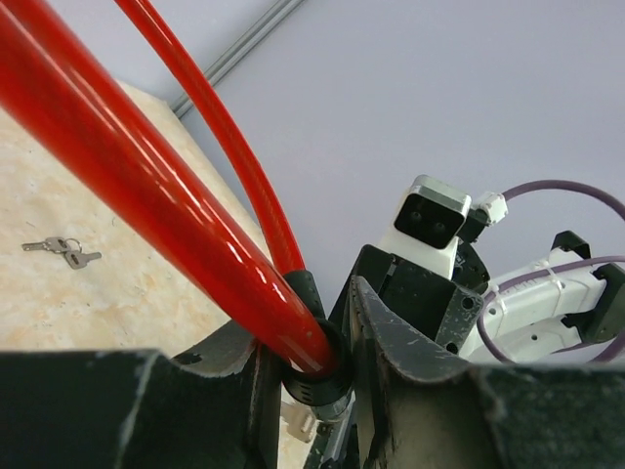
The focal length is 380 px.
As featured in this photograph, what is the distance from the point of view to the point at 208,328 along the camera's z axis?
46.2cm

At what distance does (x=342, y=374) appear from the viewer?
0.108 m

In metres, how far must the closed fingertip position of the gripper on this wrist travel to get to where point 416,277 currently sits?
0.118

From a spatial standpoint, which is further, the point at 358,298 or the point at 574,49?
the point at 574,49

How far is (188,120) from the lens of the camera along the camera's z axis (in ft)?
3.021

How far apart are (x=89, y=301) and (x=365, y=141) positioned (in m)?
0.637

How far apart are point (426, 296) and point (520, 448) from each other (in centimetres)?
22.9

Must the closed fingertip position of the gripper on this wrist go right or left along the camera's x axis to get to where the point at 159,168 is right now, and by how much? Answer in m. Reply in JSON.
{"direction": "left", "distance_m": 0.024}

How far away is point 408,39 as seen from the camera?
799 mm

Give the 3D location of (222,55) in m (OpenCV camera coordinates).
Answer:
(-0.220, -0.414, 0.873)

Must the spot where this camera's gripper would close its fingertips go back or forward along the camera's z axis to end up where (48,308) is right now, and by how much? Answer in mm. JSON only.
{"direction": "forward", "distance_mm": 156}

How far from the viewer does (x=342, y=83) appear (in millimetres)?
837

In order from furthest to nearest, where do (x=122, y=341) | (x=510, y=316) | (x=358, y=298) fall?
(x=510, y=316), (x=122, y=341), (x=358, y=298)

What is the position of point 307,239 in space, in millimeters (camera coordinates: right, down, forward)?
(-24, 11, 871)

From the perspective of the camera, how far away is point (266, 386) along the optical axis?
82mm

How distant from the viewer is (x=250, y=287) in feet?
0.234

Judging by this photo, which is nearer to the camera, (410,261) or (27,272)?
(410,261)

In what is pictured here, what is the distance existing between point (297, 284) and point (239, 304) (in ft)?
0.136

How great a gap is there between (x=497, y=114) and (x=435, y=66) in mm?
162

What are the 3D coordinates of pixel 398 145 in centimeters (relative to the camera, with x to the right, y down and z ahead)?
(17.4, -19.2, 81.5)

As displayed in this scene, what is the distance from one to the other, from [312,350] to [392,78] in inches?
32.28

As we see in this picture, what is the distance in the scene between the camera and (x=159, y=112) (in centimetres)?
80.6

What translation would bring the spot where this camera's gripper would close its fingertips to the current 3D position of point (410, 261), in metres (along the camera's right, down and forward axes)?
(0.060, -0.002, 0.099)

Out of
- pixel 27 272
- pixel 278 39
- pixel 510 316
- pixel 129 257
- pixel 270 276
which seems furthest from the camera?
pixel 278 39

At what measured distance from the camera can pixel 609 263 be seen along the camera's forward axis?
1.371ft

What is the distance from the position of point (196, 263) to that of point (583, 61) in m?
0.913
